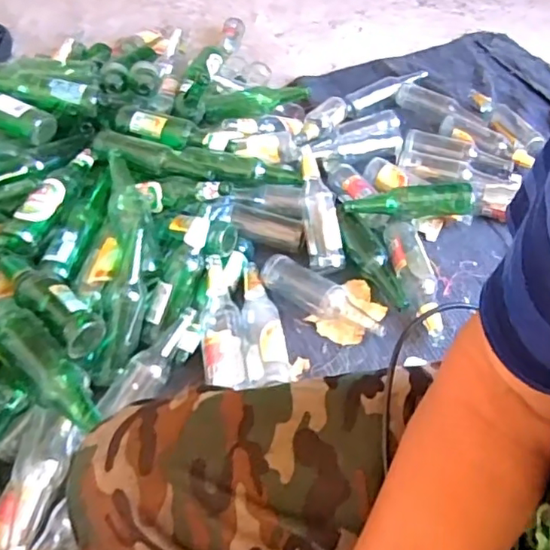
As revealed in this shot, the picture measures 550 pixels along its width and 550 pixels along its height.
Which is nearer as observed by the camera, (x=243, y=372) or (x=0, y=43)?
(x=243, y=372)

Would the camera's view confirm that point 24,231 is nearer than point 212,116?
Yes

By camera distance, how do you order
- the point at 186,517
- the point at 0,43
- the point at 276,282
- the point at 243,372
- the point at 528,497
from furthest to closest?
the point at 0,43 → the point at 276,282 → the point at 243,372 → the point at 186,517 → the point at 528,497

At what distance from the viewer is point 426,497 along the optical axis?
0.368 meters

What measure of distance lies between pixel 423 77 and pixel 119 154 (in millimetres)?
872

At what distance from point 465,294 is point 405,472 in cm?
75.5

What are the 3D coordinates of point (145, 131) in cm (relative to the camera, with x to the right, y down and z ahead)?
(-27.2, -31.3, 121.5)

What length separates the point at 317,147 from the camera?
1.325 meters

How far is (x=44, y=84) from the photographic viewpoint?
1218 millimetres

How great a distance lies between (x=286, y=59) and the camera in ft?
5.576

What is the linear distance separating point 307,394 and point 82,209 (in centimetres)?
88.0

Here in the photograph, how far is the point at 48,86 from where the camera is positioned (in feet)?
3.993

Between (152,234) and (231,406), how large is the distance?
2.580 ft

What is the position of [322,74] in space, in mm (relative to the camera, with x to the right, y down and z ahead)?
(142, -623, 1649)

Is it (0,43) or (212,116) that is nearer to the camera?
(212,116)

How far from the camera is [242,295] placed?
3.711ft

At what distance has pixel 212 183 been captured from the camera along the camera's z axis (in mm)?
1115

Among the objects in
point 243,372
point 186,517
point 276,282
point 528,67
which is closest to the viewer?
point 186,517

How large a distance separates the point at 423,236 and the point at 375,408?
799 mm

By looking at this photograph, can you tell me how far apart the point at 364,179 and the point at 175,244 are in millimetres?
430

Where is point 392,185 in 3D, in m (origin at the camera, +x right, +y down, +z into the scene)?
(0.266, -0.202, 1.220)

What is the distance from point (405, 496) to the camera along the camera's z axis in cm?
37.8

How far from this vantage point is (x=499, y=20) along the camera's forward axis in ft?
5.718
